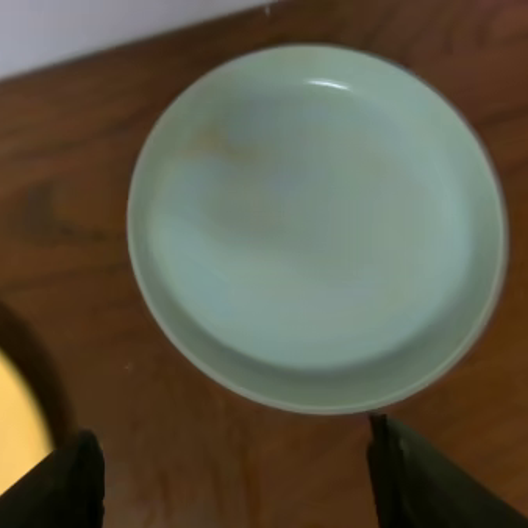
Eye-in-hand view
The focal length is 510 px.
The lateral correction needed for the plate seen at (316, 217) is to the right.
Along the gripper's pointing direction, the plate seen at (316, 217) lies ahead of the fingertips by 18.7 centimeters.
